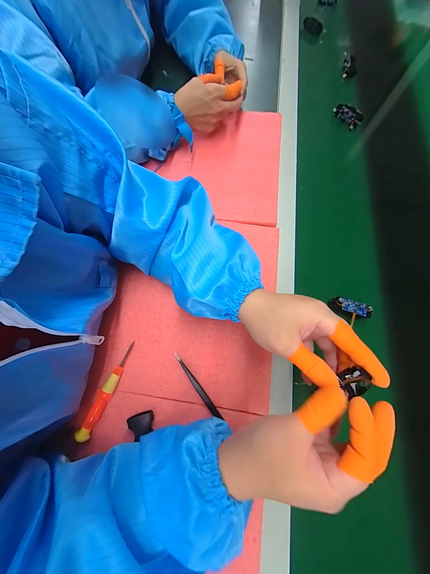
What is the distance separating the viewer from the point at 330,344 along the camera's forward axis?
20.0cm

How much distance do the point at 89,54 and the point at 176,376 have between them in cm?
50.9

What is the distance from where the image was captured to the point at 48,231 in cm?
15.5

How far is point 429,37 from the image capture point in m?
0.569

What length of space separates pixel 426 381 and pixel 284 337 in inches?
37.94

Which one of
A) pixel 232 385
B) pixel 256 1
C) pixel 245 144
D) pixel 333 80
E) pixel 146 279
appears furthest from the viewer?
pixel 333 80

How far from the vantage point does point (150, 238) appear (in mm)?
228

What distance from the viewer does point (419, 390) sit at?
0.738m

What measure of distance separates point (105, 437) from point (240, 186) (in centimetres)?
40.8

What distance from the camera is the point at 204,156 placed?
0.378 m

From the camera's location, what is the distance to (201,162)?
14.73 inches

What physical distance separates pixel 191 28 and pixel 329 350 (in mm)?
655

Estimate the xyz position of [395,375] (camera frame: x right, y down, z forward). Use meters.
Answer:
(0.722, 0.355, 0.800)

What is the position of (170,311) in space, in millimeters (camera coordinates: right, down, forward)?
(-64, 35, 287)

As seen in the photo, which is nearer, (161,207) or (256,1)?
(161,207)

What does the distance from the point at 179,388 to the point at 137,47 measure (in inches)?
23.14

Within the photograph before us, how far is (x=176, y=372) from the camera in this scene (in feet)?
0.856

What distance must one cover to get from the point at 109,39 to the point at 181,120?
0.571 ft

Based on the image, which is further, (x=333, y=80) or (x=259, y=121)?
(x=333, y=80)

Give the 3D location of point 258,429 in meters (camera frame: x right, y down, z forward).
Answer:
(0.036, 0.117, 0.165)

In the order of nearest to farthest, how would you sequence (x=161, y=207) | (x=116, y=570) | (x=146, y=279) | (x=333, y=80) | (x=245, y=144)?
(x=116, y=570) < (x=161, y=207) < (x=146, y=279) < (x=245, y=144) < (x=333, y=80)

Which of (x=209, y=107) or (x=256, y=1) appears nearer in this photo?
(x=209, y=107)

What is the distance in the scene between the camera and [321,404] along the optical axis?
0.159 m
